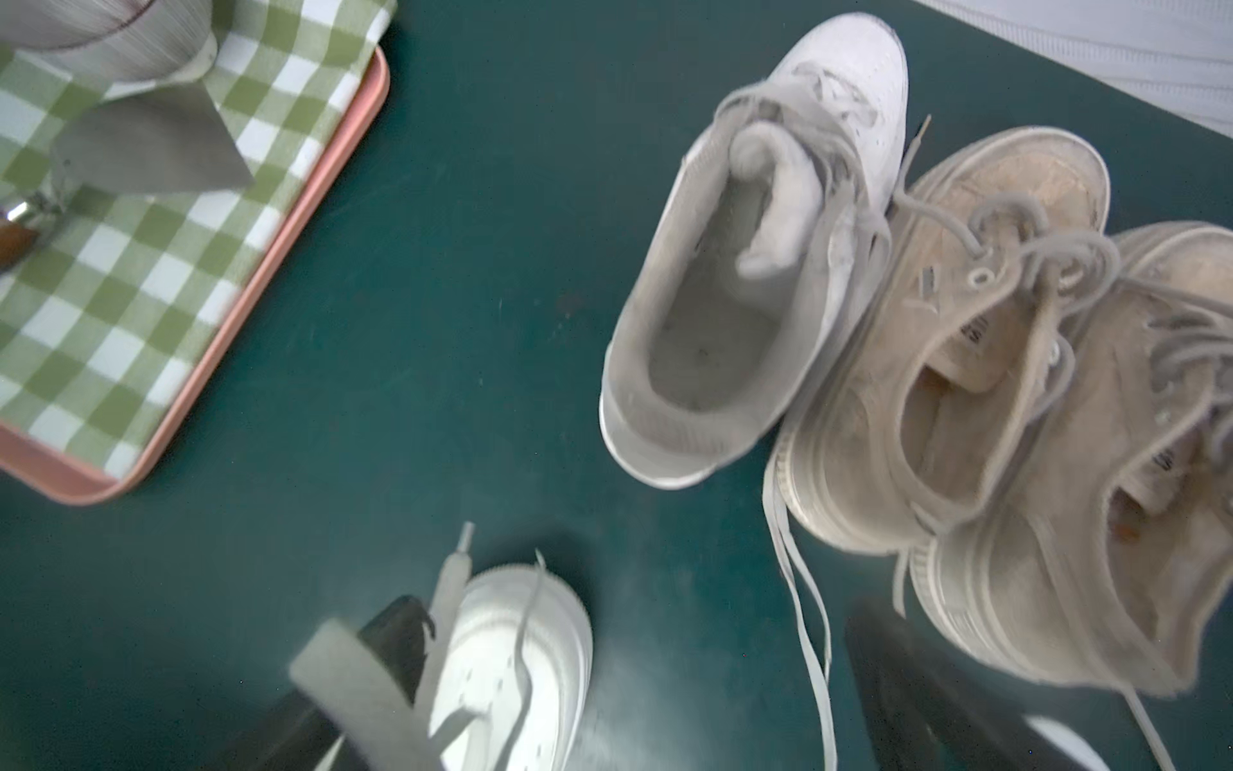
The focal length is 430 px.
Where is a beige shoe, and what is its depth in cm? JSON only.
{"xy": [892, 456], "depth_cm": 17.4}
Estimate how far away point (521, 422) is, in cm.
25.7
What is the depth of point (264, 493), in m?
0.25
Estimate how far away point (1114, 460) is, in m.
0.18
